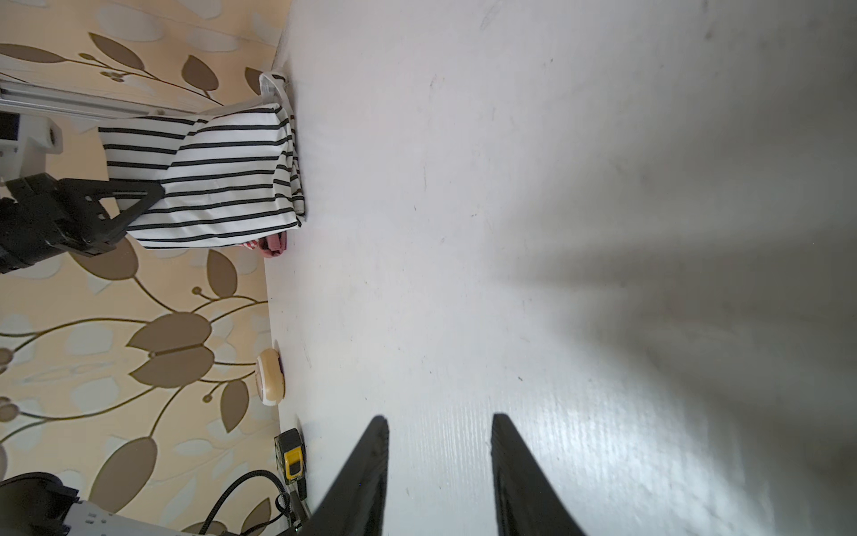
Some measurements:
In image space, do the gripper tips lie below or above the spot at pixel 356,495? Above.
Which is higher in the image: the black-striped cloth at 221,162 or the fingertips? The black-striped cloth at 221,162.
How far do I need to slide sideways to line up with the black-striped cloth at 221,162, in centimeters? Left: 27.5cm.
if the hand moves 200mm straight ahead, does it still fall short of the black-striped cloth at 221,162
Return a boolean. True
